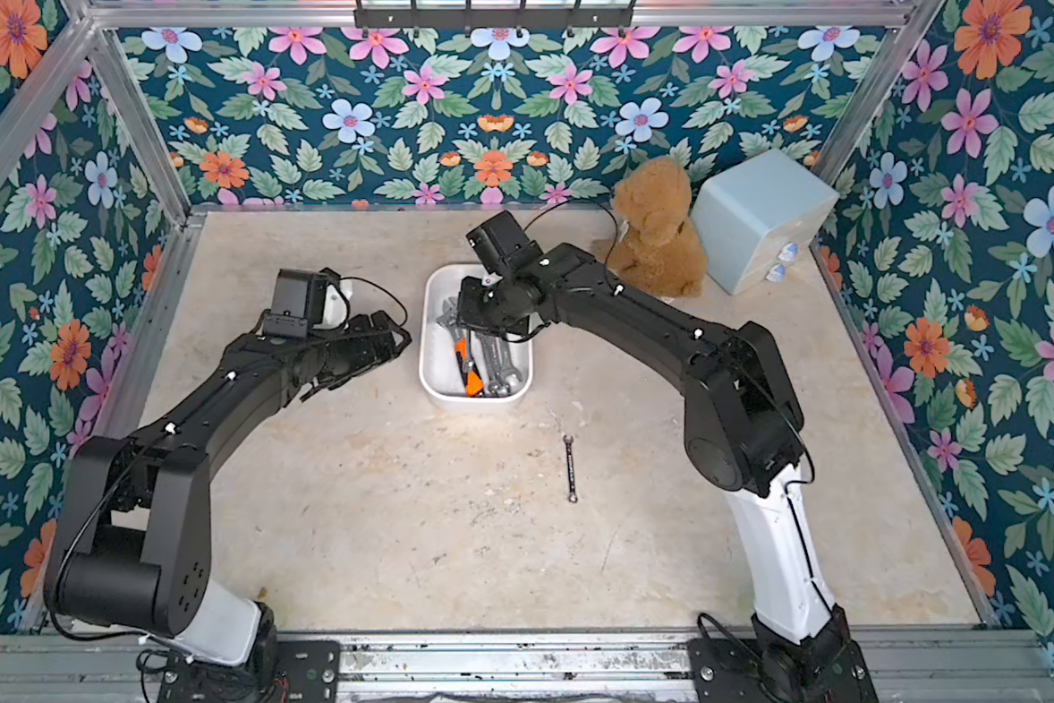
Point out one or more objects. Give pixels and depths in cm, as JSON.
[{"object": "black hook rail", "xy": [467, 17], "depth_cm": 94.5}]
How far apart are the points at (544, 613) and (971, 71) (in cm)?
89.7
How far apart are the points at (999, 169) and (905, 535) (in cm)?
48.4
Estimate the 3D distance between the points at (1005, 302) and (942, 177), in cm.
20.0
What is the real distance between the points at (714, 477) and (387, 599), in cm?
44.4
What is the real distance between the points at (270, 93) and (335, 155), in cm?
15.8
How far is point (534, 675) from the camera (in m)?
0.763
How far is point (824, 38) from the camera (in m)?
1.002
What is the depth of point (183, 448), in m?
0.487
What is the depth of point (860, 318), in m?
1.112
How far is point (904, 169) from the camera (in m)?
1.004
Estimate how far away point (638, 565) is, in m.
0.835
